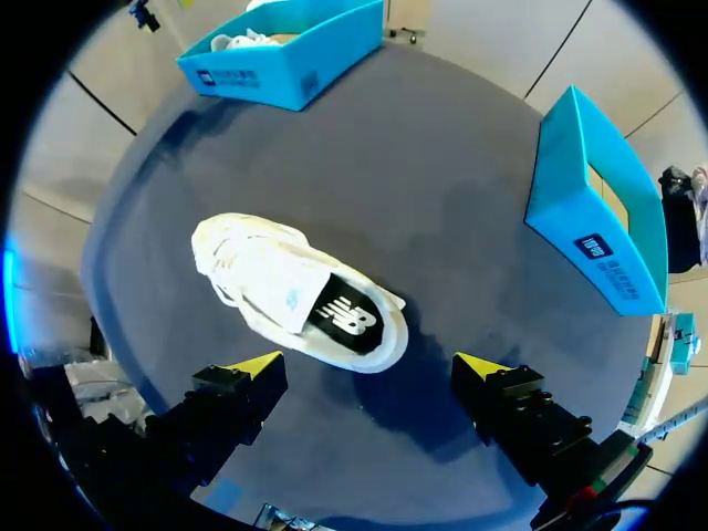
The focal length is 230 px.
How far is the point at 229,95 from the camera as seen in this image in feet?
1.041

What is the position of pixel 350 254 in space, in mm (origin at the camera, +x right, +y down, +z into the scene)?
(-24, -21, 288)

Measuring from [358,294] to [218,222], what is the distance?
0.607 feet

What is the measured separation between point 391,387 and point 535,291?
0.826 ft

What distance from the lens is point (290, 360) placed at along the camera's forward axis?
27.0 centimetres

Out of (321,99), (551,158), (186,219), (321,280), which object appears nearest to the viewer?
(321,280)

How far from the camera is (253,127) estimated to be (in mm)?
315

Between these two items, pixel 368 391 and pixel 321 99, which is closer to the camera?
pixel 368 391

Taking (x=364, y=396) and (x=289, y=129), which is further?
(x=289, y=129)

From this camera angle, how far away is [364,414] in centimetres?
26.2

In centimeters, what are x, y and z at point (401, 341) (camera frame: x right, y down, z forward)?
(2.3, 5.1, 16.6)

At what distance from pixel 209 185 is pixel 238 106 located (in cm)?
19.0

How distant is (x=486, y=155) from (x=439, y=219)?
0.155m

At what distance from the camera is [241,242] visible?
19.4 centimetres

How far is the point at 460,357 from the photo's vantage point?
0.328ft

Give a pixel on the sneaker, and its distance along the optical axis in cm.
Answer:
(293,292), 18.6 cm

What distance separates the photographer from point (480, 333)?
0.907 feet

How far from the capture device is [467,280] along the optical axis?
28.5 centimetres
